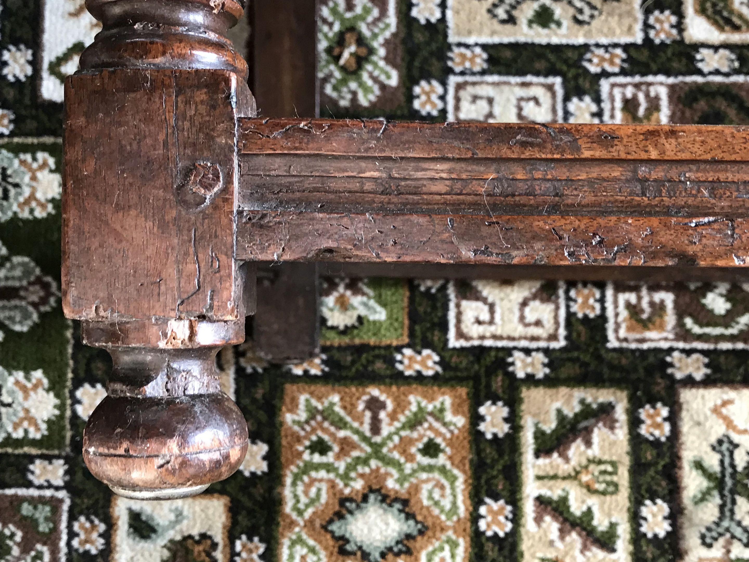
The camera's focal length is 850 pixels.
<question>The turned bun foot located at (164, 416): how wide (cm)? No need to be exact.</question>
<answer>5 cm.</answer>
